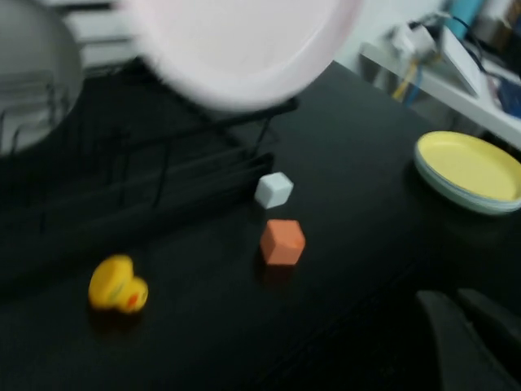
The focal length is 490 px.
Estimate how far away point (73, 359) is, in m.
0.404
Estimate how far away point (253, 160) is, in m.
0.684
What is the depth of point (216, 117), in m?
0.763
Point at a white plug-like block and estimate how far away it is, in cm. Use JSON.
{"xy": [275, 186], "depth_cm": 62.2}
